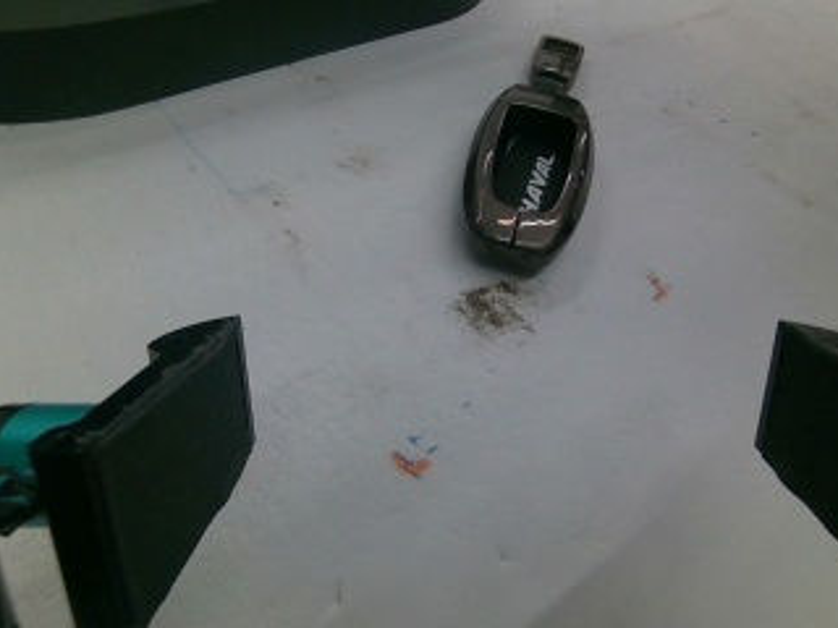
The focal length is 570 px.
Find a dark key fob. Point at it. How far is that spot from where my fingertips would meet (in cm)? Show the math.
Where the fingertips would meet: pixel (496, 351), depth ~ 11.4 cm
Dark key fob: pixel (530, 163), depth ~ 19.5 cm
Forward = object depth - fingertip depth = 19.5 - 11.4 = 8.1 cm
Right of the fingertips ~ 1.8 cm
Down from the fingertips ~ -5.9 cm
Straight-line distance = sqrt(forward**2 + right**2 + down**2) = sqrt(8.1**2 + 1.8**2 + (-5.9)**2) = 10.2 cm
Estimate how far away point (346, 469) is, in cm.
13.1
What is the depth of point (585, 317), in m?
0.170
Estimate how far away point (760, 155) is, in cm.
24.0
